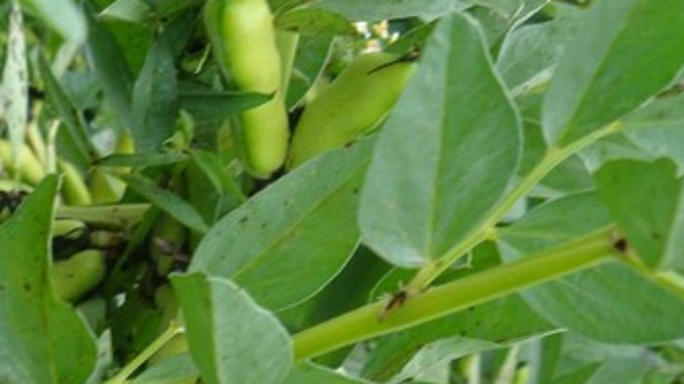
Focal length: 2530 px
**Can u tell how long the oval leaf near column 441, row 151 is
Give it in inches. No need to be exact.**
3 in

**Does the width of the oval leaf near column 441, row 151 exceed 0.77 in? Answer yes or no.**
Yes

